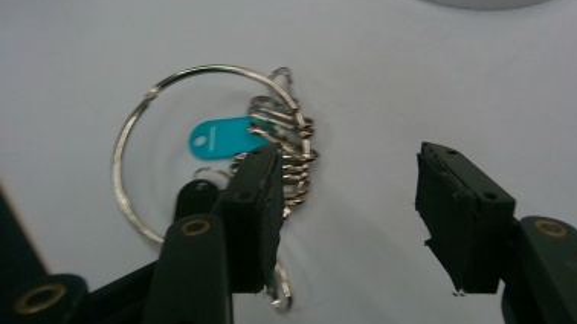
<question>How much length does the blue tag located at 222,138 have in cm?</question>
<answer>3.5 centimeters.</answer>
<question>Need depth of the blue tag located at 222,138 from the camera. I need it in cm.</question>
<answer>16.8 centimeters.</answer>
